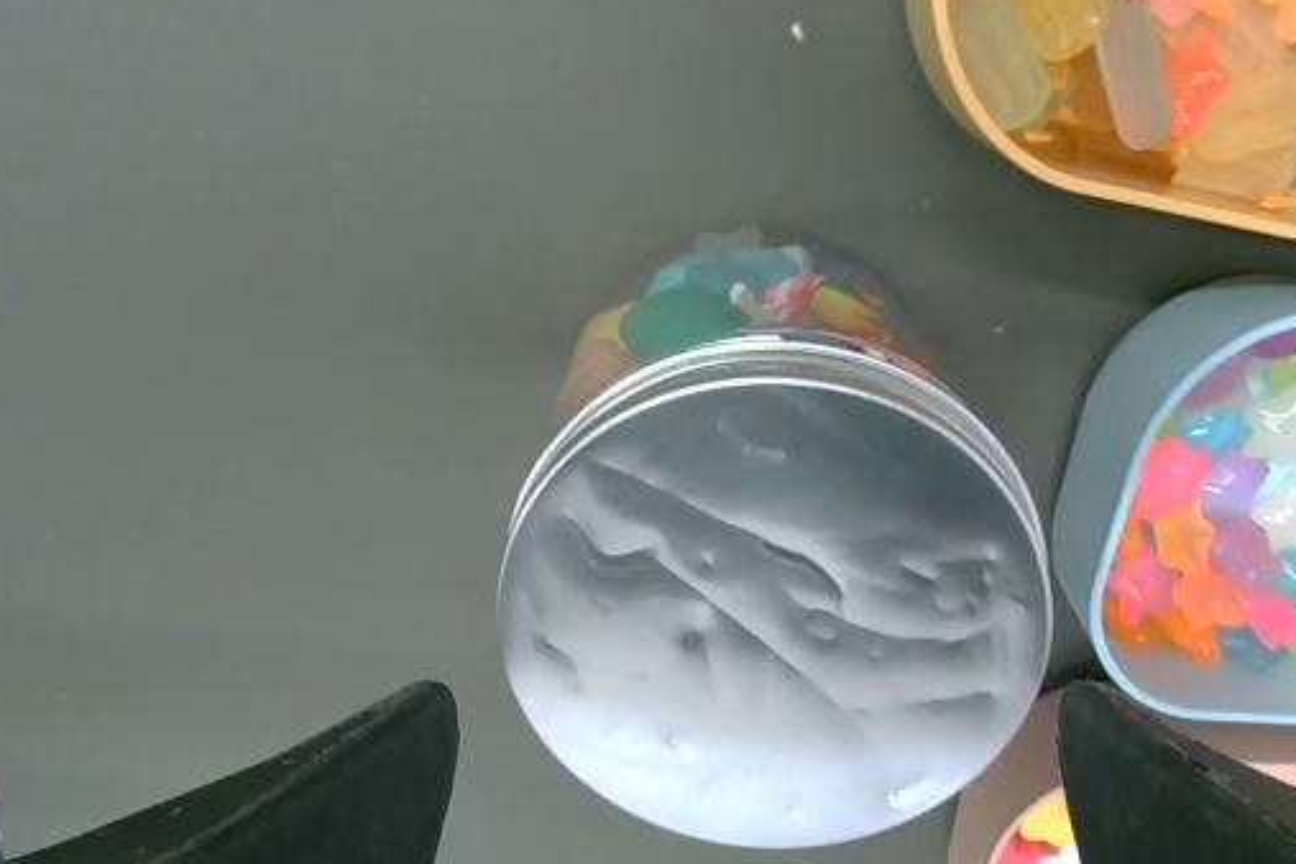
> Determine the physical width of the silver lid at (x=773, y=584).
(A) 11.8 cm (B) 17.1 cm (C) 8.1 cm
C
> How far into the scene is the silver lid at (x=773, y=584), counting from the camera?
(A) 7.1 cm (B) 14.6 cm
B
